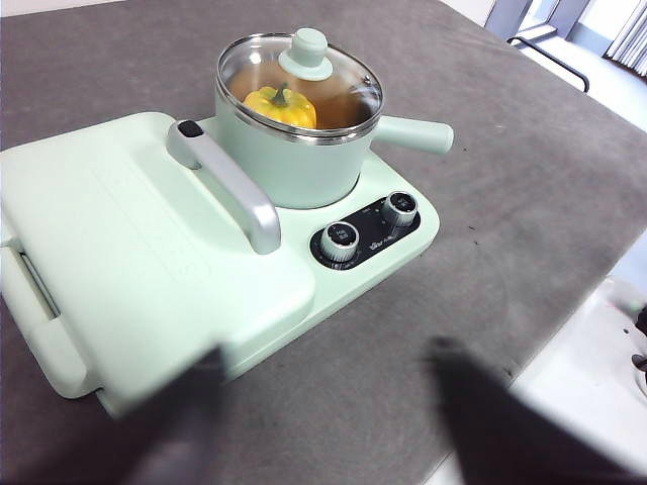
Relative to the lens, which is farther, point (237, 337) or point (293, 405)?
point (293, 405)

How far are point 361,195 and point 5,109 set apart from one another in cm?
41.7

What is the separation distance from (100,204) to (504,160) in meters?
0.542

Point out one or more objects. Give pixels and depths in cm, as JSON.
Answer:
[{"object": "metal handle", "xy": [227, 187], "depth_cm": 35.0}, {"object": "lid", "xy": [299, 73], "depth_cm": 39.7}]

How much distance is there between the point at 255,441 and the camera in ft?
1.167

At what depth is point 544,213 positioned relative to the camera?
611 mm

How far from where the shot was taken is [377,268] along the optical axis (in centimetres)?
41.6

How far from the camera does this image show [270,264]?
1.163 ft

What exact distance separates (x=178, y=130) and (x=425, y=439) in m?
0.326

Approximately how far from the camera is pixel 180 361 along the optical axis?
29.6 cm

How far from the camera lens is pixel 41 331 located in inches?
11.84

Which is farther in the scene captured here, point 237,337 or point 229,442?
point 229,442

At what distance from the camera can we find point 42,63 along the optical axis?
58.7 cm

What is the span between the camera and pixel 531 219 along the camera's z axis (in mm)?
597

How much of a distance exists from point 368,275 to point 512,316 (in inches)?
7.21

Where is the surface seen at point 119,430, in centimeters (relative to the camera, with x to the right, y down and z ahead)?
(-3.6, 3.2, 8.0)

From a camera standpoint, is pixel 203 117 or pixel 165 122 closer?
pixel 165 122

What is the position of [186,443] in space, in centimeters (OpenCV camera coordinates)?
(-2.9, 4.0, 9.3)
